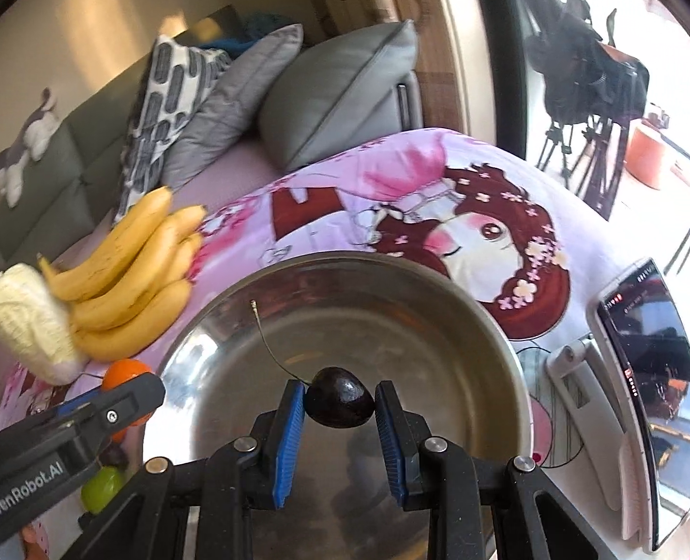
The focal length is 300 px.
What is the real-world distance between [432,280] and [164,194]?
26.3 cm

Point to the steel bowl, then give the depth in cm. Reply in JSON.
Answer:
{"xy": [476, 317], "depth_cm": 14.9}

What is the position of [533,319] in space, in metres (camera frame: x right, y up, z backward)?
(0.125, -0.023, -0.167)

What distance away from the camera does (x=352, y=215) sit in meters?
0.29

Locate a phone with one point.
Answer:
(655, 395)

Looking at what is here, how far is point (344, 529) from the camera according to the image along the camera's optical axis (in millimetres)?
118

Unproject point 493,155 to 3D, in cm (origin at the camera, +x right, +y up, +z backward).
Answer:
(17.8, 15.4, -30.5)

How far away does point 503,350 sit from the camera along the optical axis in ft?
0.43

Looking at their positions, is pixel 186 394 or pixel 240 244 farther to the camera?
pixel 240 244

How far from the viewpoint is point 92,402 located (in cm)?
8.1

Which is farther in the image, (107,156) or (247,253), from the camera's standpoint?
(107,156)

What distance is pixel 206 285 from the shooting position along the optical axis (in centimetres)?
28.8

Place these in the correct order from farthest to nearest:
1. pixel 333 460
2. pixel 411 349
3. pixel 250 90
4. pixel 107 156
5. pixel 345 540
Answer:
pixel 107 156 > pixel 250 90 > pixel 411 349 > pixel 333 460 > pixel 345 540

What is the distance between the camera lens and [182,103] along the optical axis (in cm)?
41.2

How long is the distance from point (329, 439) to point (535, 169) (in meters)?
0.34

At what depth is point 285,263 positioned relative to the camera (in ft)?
0.70

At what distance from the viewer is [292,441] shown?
0.278 ft

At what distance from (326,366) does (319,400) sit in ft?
0.27

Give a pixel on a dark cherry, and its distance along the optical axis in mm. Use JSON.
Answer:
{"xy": [339, 397], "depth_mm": 108}

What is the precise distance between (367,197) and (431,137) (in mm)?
168
